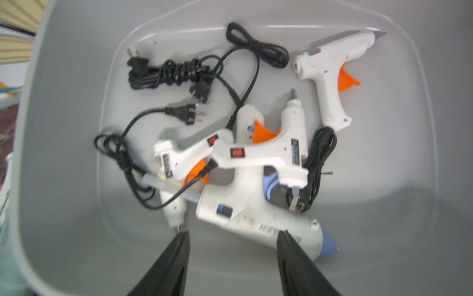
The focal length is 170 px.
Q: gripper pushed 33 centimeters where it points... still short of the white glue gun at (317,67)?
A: nope
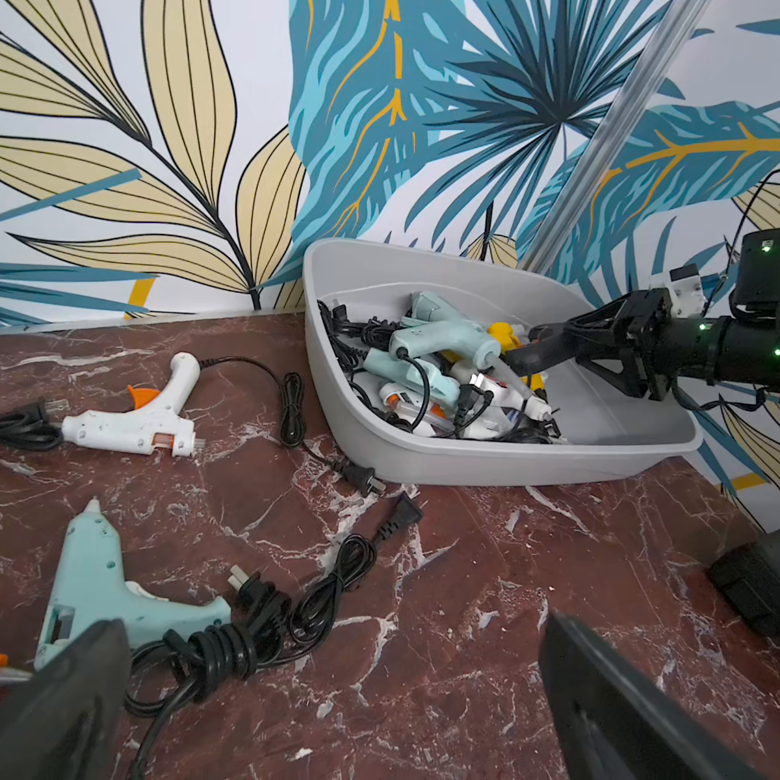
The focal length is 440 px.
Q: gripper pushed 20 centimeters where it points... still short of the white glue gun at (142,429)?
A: yep
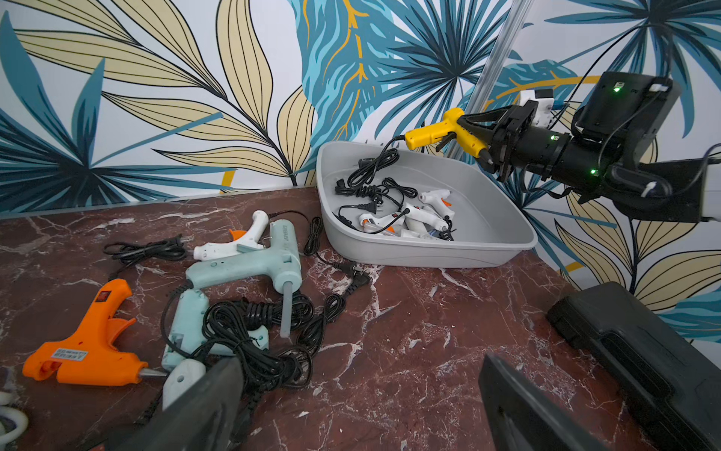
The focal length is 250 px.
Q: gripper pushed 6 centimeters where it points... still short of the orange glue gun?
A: yep
